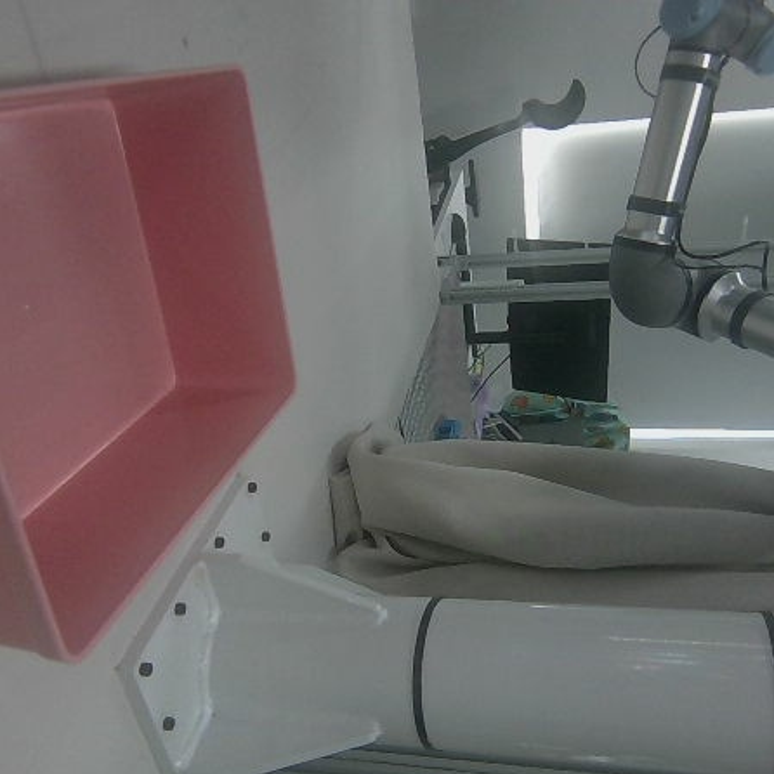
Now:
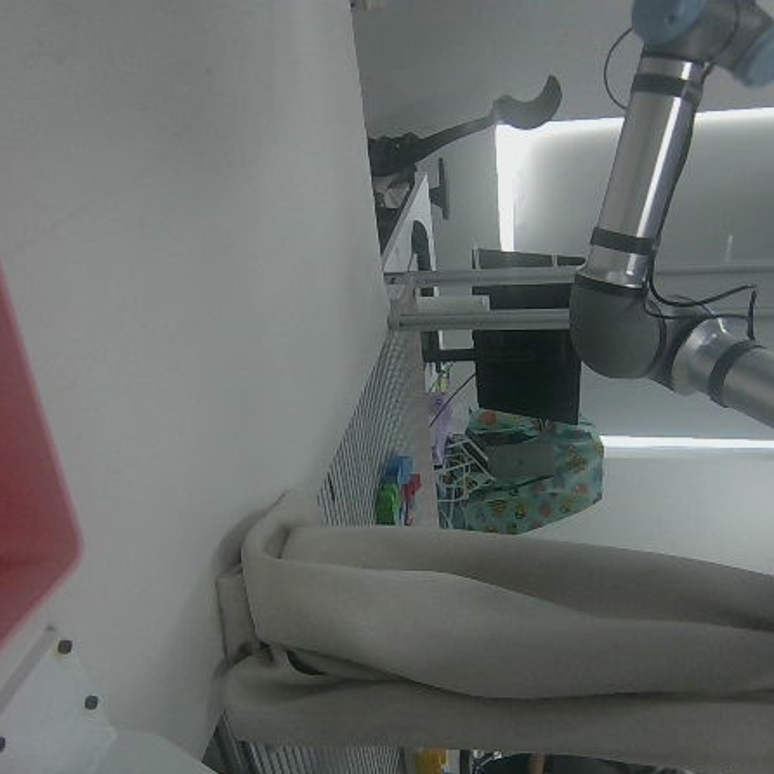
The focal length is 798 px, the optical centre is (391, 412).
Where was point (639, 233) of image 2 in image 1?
[669, 198]
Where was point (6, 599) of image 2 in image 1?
[257, 408]
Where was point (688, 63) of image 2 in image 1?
[707, 54]
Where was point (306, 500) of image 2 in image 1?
[389, 430]
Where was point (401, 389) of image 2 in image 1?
[448, 362]
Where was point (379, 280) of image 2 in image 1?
[432, 255]
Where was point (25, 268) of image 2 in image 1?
hidden
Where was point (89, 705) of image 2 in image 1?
[264, 538]
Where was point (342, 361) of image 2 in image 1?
[407, 323]
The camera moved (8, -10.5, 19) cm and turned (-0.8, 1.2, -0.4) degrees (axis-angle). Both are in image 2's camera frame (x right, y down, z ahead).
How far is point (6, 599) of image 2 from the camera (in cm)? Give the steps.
In image 1: (257, 408)
Lens distortion: small
Without the rotation = (257, 408) rotated by (0.8, -1.2, 0.4) degrees = (240, 396)
Parallax in x = 240 - 6 = 234 px
Pixels from centre = 240 - 391 = -151 px
Depth = (focal length · move right - pixels from centre · move ahead) / parallax = (798 · 8 - (-151) · 19) / 234 = (6384 - (-2869)) / 234 = 9253 / 234 = 39.5 cm
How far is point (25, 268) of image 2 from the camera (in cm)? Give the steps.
In image 1: hidden, so can't triangulate
Estimated depth ≈ 53.7 cm
